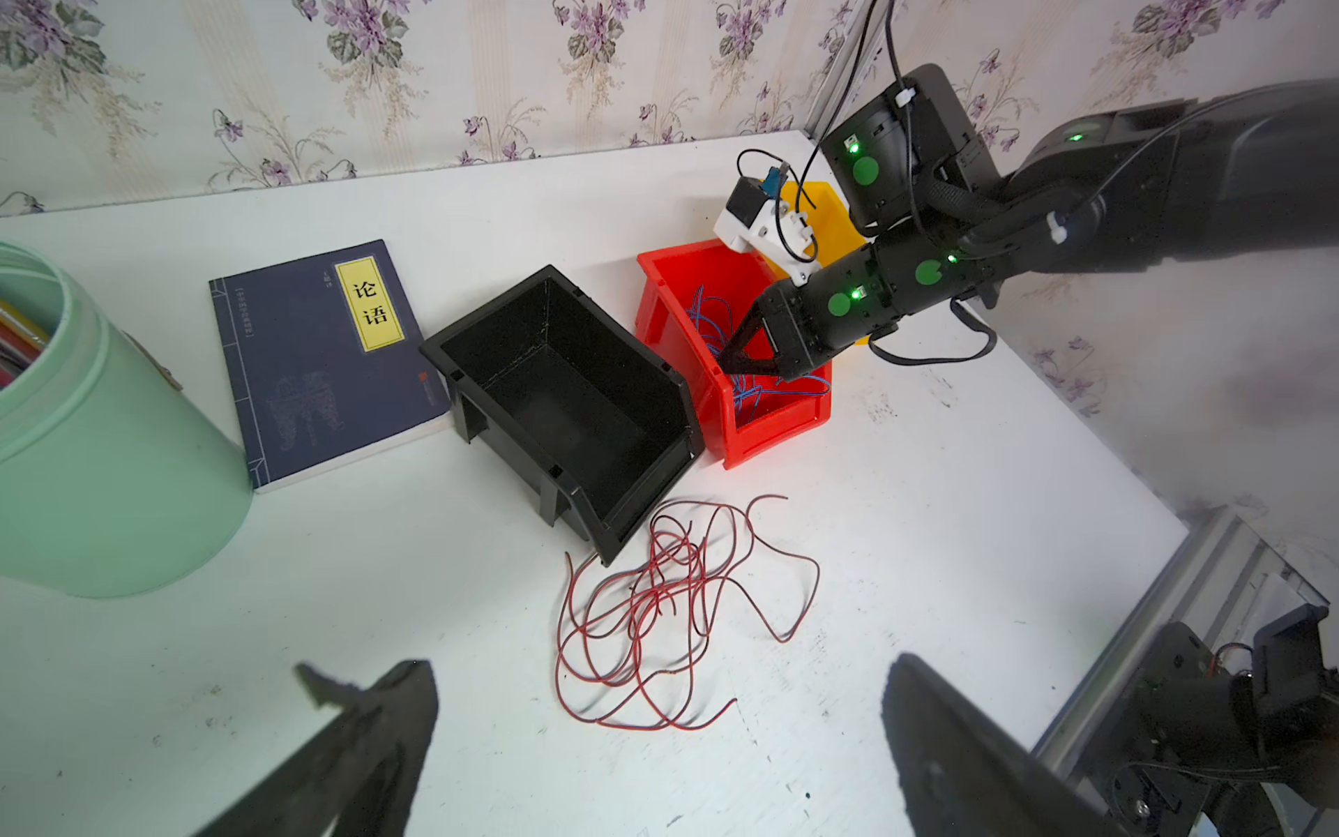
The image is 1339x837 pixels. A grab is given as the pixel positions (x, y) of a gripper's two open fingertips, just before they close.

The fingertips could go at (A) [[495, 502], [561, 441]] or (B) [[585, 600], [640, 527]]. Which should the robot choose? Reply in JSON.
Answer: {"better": "A", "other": "slips"}

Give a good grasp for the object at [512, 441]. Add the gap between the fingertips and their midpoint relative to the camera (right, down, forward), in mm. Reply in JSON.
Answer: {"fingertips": [[480, 475], [522, 412]], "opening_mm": 52, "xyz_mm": [-108, 19, 319]}

